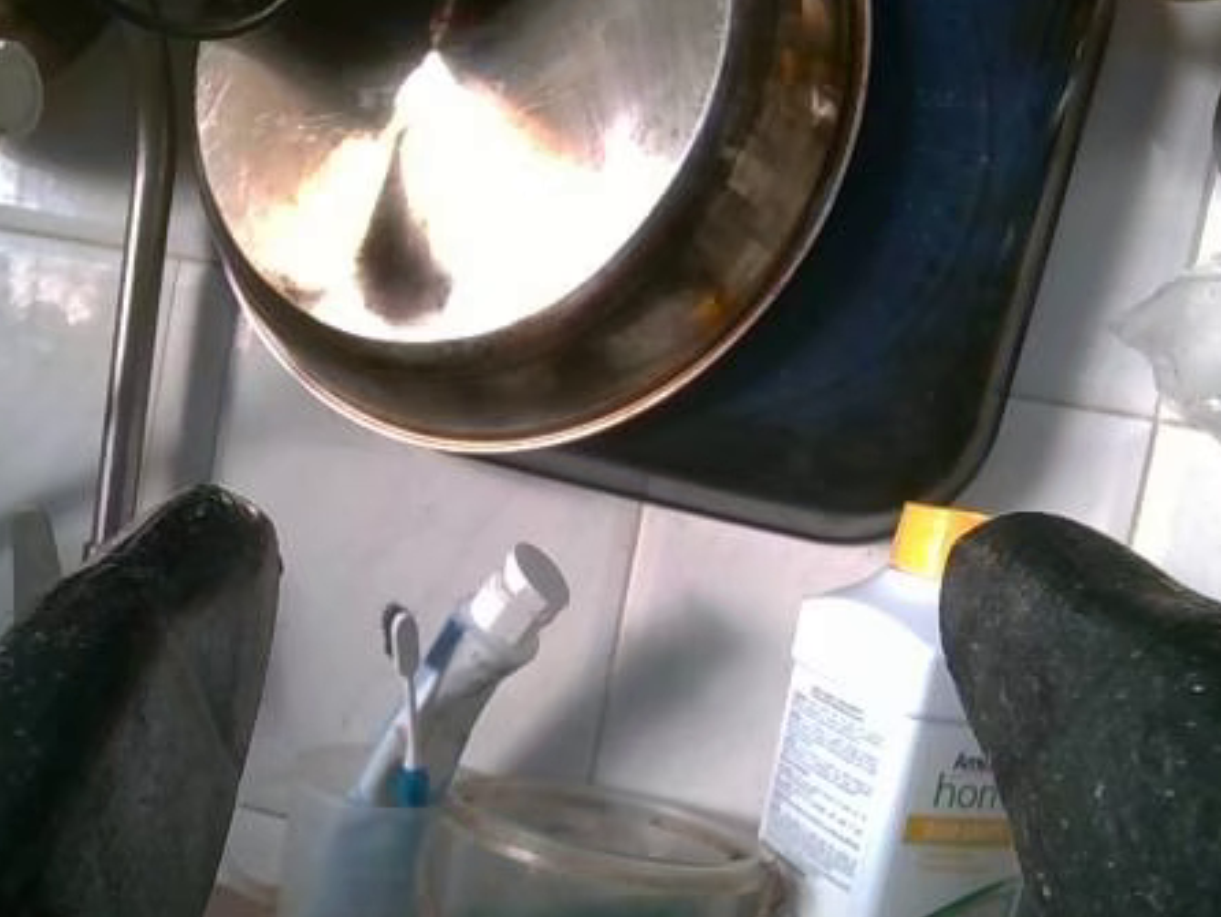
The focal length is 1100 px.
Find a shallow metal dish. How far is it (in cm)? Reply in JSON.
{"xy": [521, 179], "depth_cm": 37.4}
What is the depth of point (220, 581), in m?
0.085
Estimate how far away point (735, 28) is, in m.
0.342
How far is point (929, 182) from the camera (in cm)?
38.4
